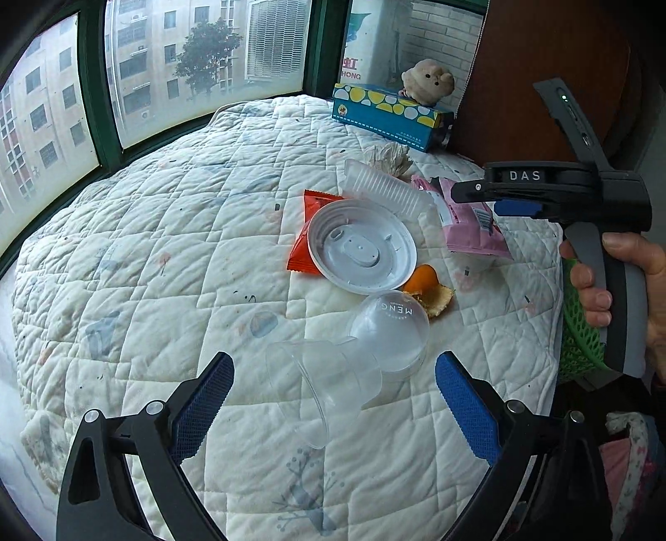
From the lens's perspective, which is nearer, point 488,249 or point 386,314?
point 386,314

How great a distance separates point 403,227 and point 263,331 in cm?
15.5

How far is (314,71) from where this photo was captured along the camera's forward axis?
1.899 feet

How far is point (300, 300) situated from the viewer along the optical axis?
20.7 cm

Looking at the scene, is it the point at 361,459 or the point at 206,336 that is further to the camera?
the point at 206,336

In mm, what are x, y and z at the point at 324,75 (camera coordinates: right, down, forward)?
(-23, -639, 595)

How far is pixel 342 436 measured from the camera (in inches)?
5.72

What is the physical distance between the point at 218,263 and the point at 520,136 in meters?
0.56

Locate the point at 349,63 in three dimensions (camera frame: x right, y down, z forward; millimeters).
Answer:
(70, -863, 728)

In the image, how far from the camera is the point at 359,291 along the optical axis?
19.6 centimetres

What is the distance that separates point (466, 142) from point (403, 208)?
382 millimetres

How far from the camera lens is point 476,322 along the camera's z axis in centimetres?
20.8

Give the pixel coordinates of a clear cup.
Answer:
(316, 387)

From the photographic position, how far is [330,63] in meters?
0.57

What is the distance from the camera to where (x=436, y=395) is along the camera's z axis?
16.7 centimetres

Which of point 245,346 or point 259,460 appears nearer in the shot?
point 259,460

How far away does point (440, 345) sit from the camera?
191mm

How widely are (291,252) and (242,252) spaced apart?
0.169 ft
